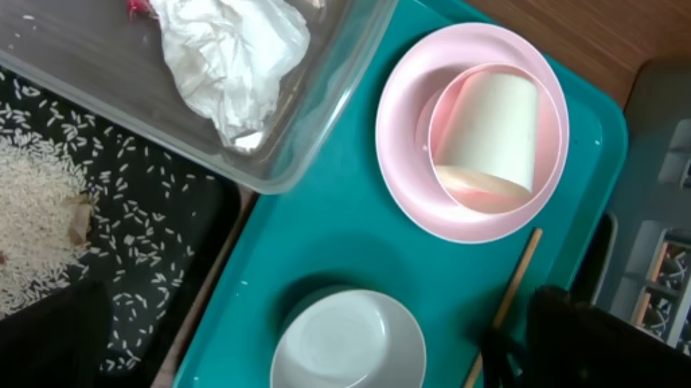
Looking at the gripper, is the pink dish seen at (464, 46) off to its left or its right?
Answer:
right
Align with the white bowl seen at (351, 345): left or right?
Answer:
right
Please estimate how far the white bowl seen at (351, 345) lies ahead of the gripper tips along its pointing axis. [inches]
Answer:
7.3 inches
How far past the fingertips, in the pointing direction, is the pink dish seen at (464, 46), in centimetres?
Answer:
30.7 centimetres
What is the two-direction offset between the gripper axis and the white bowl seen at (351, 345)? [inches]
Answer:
right 1.0 inches and down 9.4 inches
